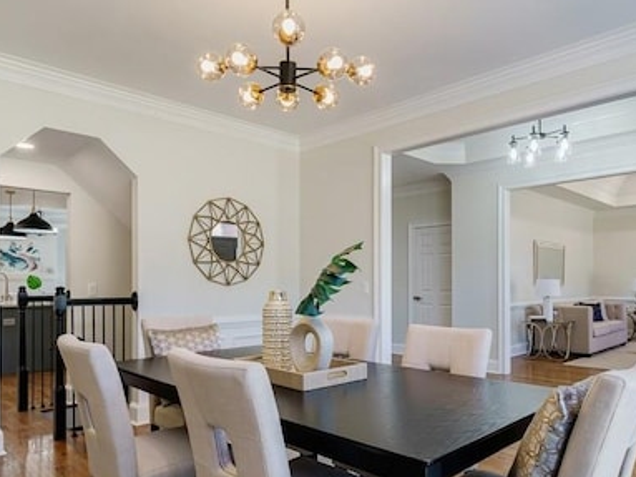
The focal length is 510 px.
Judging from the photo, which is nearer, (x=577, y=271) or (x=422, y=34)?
(x=422, y=34)

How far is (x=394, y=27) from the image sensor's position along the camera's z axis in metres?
2.98

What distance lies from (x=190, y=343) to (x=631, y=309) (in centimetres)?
926

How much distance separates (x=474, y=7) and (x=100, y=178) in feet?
12.1

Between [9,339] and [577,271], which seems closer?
[9,339]

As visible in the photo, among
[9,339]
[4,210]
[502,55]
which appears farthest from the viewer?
[4,210]

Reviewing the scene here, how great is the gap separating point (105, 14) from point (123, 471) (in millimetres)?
2348

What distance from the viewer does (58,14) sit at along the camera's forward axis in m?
2.85

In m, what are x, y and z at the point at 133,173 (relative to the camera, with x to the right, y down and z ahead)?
(-1.45, -0.50, 4.08)

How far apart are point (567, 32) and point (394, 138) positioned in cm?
157

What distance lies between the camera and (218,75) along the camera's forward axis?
2.32 meters

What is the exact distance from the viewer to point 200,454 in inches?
60.1

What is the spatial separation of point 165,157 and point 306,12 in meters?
1.96

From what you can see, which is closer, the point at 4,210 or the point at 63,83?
the point at 63,83

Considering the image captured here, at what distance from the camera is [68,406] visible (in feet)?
14.5

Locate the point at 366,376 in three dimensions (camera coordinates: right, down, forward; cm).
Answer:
(21, 61, 217)

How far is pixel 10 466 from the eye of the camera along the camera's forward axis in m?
3.06

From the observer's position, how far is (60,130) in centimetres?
373

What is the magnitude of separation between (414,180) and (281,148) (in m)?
2.77

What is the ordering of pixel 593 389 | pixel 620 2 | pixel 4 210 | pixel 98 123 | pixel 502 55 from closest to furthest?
pixel 593 389, pixel 620 2, pixel 502 55, pixel 98 123, pixel 4 210

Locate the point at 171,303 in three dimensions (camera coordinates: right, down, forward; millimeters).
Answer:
(-1213, 548, 4217)

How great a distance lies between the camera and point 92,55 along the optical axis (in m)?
3.37

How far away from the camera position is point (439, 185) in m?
7.34
